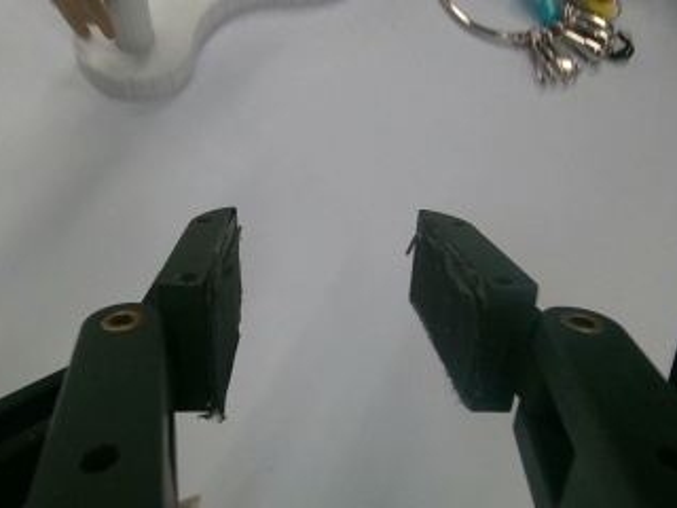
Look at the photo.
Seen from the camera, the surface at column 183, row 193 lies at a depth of 21 cm.
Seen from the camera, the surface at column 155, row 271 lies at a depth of 20 cm.
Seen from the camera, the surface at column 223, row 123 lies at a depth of 23 cm.
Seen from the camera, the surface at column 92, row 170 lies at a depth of 20 cm.
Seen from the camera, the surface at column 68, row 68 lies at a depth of 22 cm.
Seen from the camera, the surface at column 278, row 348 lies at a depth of 20 cm.
